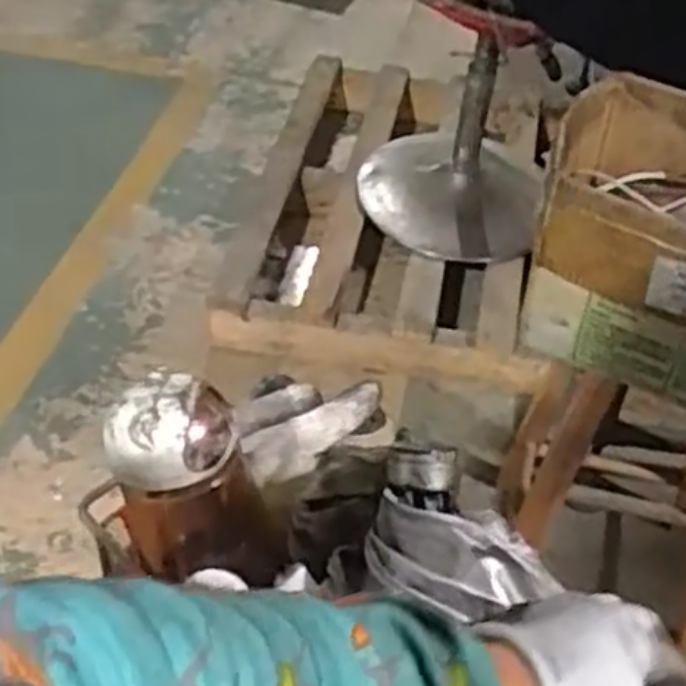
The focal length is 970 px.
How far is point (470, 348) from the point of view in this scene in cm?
159.4

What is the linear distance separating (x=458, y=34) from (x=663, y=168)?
1.446 m

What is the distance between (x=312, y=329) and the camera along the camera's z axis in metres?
1.577

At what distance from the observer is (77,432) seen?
1.522 meters

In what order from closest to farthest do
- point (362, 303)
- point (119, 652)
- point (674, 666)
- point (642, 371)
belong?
point (119, 652)
point (674, 666)
point (642, 371)
point (362, 303)

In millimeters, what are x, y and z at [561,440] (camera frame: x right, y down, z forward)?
(235, 105, 1042)

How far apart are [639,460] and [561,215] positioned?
0.768 metres

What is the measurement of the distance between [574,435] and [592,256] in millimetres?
290

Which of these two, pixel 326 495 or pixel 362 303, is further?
pixel 362 303

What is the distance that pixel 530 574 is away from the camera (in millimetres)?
526

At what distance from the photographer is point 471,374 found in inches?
63.73

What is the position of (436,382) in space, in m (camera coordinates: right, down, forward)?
(0.156, 0.064, 1.620)

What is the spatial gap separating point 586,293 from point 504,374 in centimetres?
82.6

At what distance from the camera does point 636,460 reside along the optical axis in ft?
4.661

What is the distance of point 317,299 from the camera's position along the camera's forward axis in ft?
5.303

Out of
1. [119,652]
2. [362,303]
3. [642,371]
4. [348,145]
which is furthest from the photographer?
[348,145]

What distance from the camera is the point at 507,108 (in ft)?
6.506

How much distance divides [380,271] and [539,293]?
1.043m

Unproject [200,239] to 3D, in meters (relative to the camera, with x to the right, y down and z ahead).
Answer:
(-0.269, -0.198, 1.865)

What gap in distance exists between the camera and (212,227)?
1903 mm

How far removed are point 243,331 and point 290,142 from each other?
1.595 ft

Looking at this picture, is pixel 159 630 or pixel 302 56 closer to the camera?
pixel 159 630

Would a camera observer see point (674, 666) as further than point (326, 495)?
No
